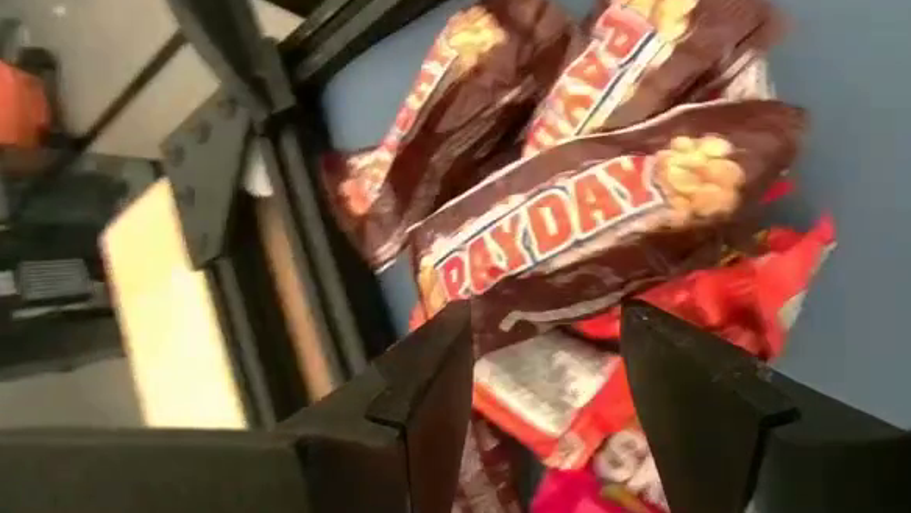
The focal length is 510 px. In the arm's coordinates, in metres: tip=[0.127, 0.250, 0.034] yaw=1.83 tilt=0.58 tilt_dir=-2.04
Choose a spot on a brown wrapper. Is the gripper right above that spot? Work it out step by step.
Brown wrapper: at (498, 52)
Going straight down, the gripper lands at: (558, 328)
Offset right in the picture ≈ -0.016 m
Offset up in the picture ≈ 0.068 m
Picture right, in the arm's axes = (cos(yaw), sin(yaw)) = (cos(1.83), sin(1.83)) = (-0.256, 0.967)
Picture up, in the arm's axes = (-sin(yaw), cos(yaw)) = (-0.967, -0.256)
Move = offset right × picture right + offset up × picture up = -0.016 × (-0.256, 0.967) + 0.068 × (-0.967, -0.256) = (-0.062, -0.033) m
Target = tip + move = (0.127, 0.250) + (-0.062, -0.033) = (0.065, 0.217) m
Distance to move = √((-0.062)² + (-0.033)²) = 0.070 m
Lined up (within 0.02 m)? 0.070 ≥ 0.02, so no
